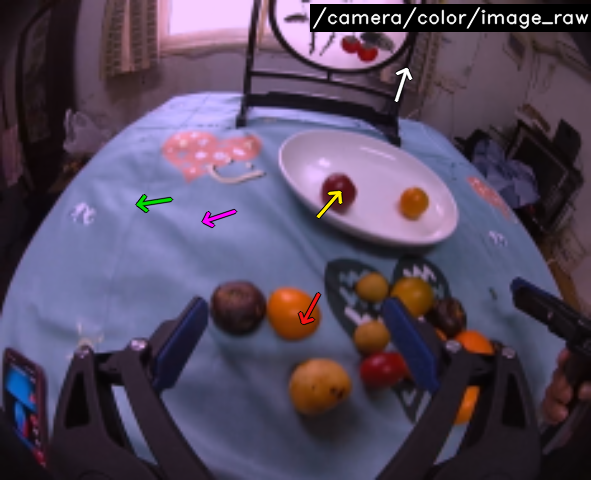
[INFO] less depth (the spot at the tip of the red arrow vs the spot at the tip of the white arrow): The spot at the tip of the red arrow
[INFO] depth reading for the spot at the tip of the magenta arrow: 21.7 cm
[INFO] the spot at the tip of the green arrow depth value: 21.6 cm
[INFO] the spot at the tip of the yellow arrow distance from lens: 22.6 cm
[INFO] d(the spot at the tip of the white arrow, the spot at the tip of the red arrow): 55.0 cm
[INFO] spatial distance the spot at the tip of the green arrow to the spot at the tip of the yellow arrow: 22.7 cm
